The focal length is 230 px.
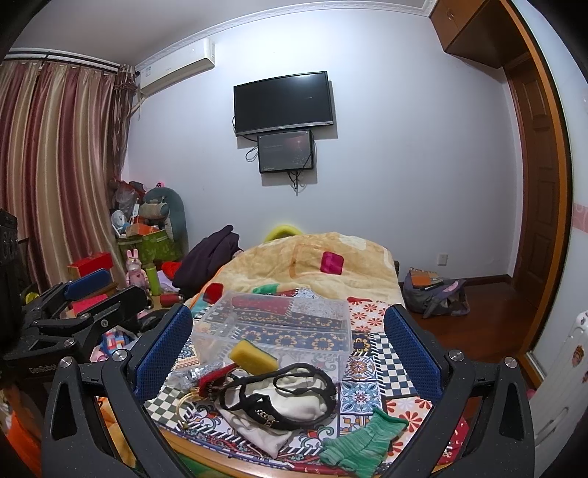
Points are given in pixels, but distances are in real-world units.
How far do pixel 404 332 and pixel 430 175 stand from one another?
171.7 centimetres

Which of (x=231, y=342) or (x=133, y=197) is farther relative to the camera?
(x=133, y=197)

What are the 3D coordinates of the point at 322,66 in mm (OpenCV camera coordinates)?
(265, -1336, 1308)

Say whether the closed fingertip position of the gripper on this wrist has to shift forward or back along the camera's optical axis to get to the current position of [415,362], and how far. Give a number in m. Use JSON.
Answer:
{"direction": "back", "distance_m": 0.056}

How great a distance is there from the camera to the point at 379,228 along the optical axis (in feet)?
5.16

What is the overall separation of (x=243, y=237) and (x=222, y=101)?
115.7 cm

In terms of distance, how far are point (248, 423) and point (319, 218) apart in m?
1.52

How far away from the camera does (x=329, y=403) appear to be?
238mm

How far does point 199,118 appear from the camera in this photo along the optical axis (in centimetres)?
160.9

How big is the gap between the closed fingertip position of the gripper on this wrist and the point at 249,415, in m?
0.19

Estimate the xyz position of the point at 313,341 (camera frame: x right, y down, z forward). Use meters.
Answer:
(0.052, 0.190, 0.414)

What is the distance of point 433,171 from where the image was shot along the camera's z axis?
4.469 feet

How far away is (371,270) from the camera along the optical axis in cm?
81.7

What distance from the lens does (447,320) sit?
1160 millimetres

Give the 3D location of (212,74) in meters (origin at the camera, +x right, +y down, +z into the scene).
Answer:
(-0.638, -1.455, 1.475)

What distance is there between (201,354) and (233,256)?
0.78 metres

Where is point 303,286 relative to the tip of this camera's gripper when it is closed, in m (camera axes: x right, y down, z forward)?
(0.047, 0.093, 0.562)

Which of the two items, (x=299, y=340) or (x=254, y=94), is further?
(x=254, y=94)

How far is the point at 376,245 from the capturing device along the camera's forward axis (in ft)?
3.04

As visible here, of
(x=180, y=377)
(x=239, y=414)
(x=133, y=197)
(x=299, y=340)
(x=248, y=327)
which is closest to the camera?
(x=239, y=414)

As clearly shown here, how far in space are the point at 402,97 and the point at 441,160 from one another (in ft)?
1.79

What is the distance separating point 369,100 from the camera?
1.32 m

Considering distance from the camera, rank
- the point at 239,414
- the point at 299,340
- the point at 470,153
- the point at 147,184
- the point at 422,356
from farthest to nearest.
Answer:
1. the point at 147,184
2. the point at 470,153
3. the point at 299,340
4. the point at 239,414
5. the point at 422,356

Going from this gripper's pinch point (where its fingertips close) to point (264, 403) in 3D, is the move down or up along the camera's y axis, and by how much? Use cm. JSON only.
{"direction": "down", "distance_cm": 14.9}

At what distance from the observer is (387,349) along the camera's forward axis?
0.37m

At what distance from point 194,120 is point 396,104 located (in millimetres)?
1624

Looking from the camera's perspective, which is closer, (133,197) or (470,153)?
(470,153)
